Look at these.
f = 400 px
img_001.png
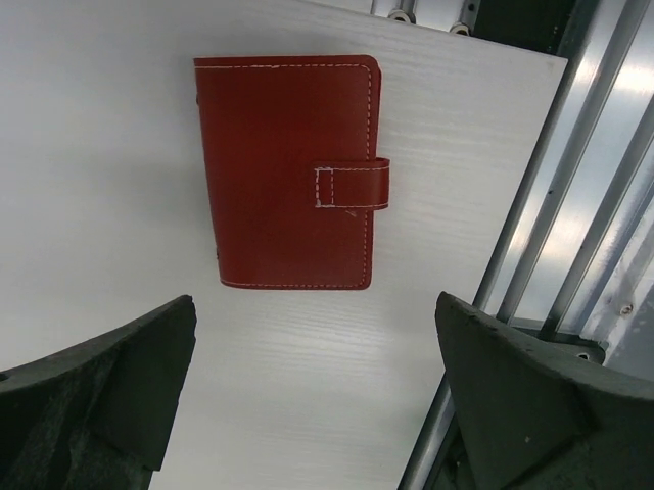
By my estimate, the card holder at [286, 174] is 17.0 cm from the camera.
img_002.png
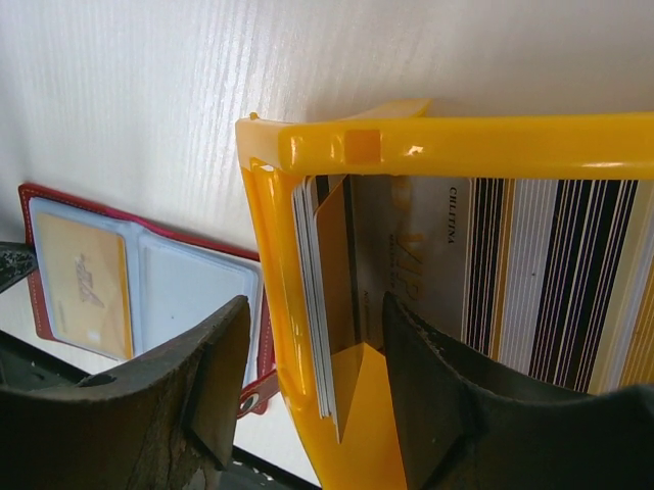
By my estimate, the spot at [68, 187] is 21.0 cm from the camera.
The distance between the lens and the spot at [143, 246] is 20.6 cm.
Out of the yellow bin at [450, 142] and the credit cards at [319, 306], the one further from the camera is the credit cards.
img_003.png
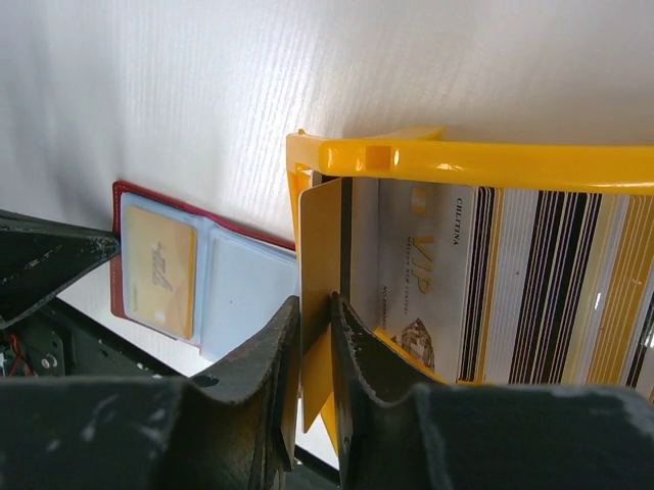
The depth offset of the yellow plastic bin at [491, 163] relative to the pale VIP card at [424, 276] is -9.1 cm.
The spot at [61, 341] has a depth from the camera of 34.3 cm.
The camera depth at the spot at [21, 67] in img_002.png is 18.8 cm.
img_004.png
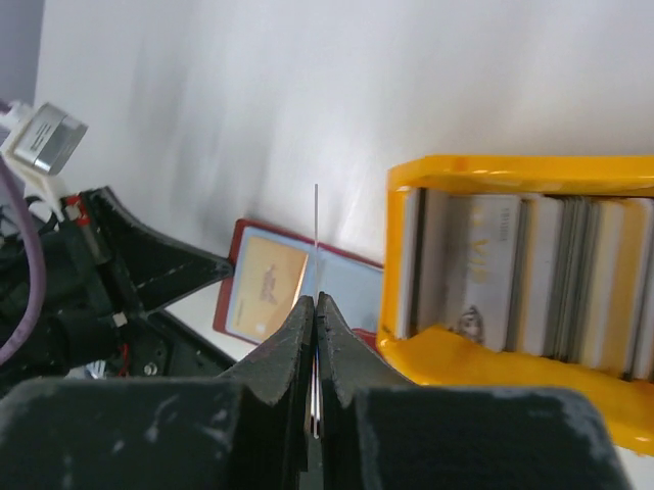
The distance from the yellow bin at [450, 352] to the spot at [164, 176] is 32.6 cm.
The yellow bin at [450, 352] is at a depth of 22.9 cm.
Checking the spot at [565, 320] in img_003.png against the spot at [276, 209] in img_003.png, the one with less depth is the spot at [565, 320] in img_003.png.
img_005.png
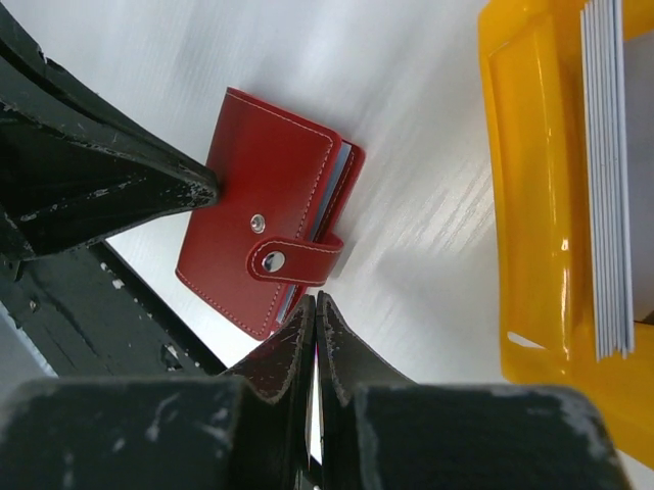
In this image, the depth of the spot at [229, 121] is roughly 19.2 cm.
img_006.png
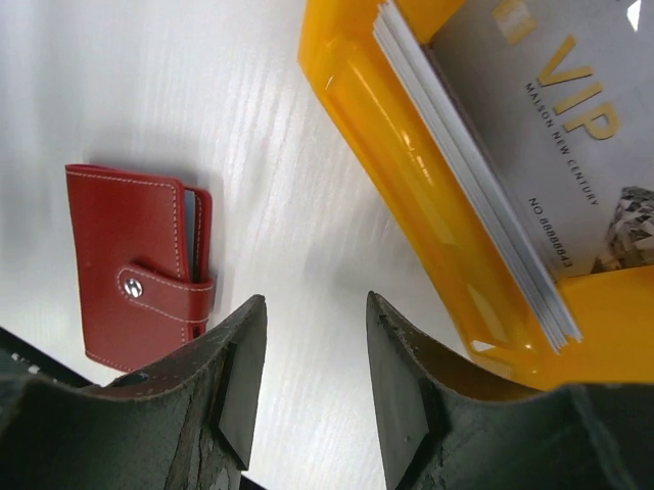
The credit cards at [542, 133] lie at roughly 12.6 cm from the camera.
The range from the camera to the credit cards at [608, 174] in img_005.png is 9.1 cm.
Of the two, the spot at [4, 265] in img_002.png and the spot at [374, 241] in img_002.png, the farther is the spot at [4, 265] in img_002.png.
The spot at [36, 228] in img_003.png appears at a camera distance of 23.8 cm.
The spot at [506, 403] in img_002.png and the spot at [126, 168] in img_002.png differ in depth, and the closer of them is the spot at [506, 403] in img_002.png.
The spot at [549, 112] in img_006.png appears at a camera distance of 12.4 cm.
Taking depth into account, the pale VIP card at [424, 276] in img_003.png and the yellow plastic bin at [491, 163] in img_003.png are 9.7 cm apart.
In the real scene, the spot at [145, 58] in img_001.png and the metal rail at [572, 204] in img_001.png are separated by 21.5 cm, point to point.
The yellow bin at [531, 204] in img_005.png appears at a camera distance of 11.6 cm.
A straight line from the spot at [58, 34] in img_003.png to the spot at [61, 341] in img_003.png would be 24.4 cm long.
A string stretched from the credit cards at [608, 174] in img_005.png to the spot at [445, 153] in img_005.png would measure 7.6 cm.
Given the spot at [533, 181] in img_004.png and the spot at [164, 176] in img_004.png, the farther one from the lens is the spot at [164, 176] in img_004.png.
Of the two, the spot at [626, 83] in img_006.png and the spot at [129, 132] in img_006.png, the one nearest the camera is the spot at [626, 83] in img_006.png.
